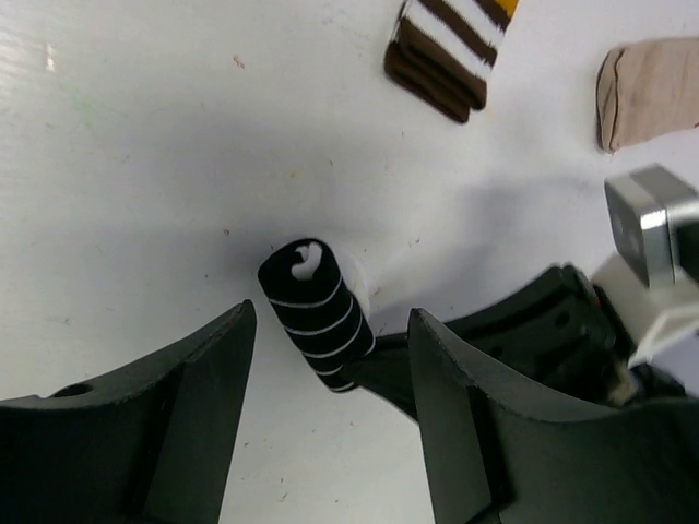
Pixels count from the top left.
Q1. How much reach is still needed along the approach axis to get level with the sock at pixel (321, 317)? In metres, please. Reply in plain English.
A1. Approx. 0.029 meters.

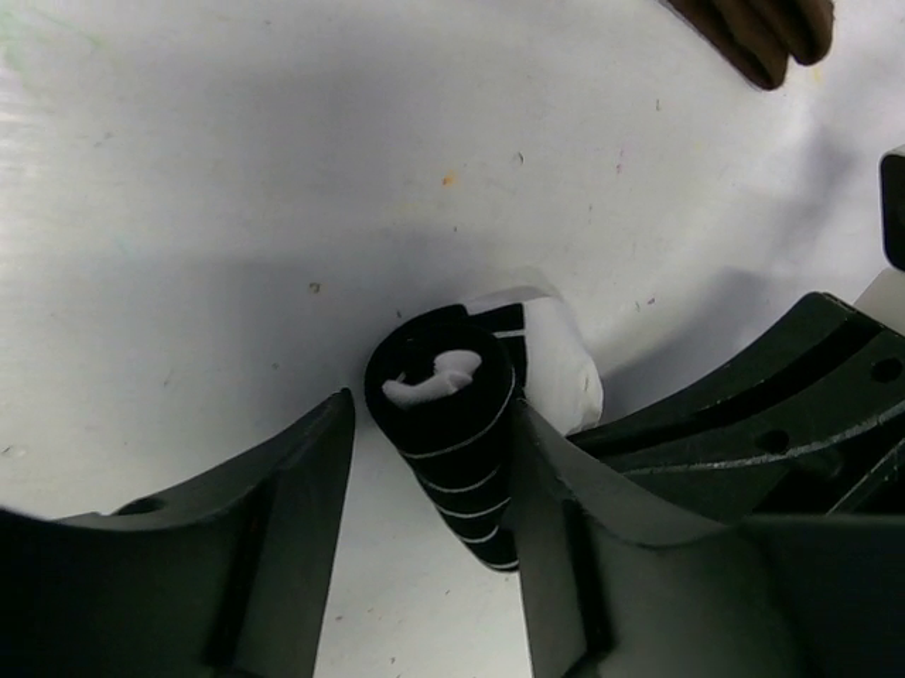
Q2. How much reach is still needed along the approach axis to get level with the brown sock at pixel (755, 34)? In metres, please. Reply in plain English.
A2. Approx. 0.086 meters.

